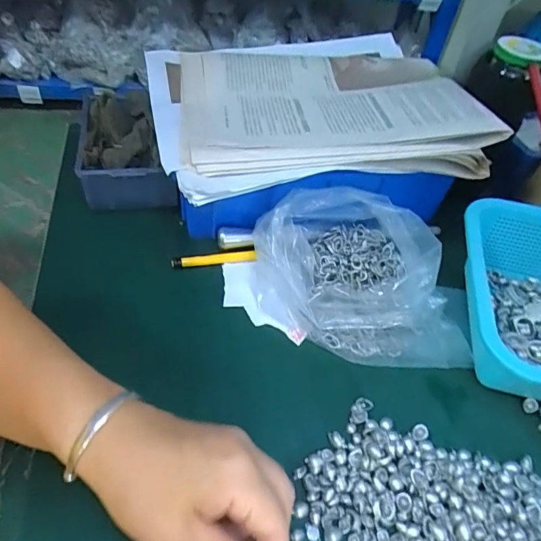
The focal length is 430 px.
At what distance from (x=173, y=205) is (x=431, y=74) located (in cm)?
30.3

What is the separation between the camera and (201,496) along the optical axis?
21.2 centimetres

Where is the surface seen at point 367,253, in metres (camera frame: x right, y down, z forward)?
(0.089, -0.016, 0.395)

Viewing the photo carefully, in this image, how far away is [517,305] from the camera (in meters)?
0.408

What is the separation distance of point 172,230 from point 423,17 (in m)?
1.691

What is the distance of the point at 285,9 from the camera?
65.53 inches

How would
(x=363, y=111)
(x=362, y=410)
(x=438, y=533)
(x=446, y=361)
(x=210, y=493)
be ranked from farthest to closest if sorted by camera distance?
1. (x=363, y=111)
2. (x=446, y=361)
3. (x=362, y=410)
4. (x=438, y=533)
5. (x=210, y=493)

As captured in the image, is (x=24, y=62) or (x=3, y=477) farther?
(x=24, y=62)

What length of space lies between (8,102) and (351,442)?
2.502 m

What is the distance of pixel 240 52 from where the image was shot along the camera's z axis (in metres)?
0.474

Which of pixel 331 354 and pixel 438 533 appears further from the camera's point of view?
pixel 331 354

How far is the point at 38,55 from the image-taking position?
2.217 m

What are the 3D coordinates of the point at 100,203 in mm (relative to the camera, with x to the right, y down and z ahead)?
(-175, -69, 443)

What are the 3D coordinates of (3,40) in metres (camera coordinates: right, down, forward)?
(-1.428, -1.226, 2.297)

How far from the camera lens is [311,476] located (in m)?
0.296

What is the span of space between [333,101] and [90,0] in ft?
7.112

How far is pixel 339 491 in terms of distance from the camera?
29.0 centimetres

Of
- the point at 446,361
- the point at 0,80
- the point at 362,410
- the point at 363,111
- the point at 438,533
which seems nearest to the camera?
the point at 438,533

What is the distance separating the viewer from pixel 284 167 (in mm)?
353

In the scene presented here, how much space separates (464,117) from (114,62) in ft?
7.152

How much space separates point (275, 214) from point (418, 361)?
17.4 cm

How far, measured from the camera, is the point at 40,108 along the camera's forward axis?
7.321ft
